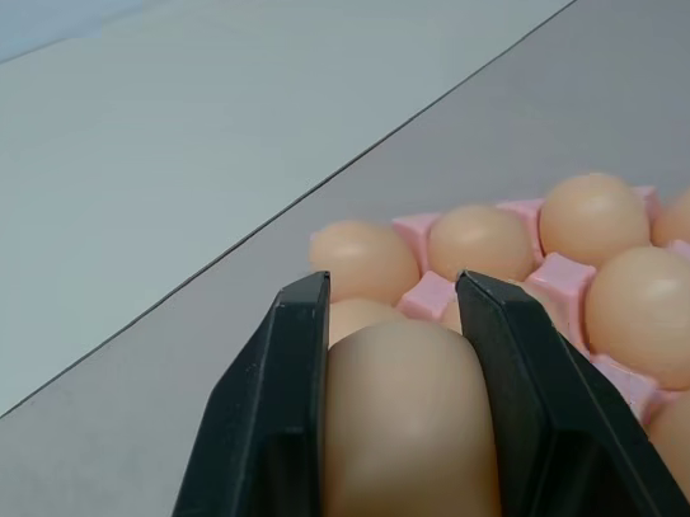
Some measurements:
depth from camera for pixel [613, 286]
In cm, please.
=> 15.6
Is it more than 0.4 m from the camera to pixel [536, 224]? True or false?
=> false
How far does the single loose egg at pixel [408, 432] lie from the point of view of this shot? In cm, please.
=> 7.1
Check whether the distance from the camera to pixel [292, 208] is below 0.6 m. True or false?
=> true
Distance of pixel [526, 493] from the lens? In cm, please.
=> 6.3
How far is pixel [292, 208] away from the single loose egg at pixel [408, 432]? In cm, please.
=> 21.5
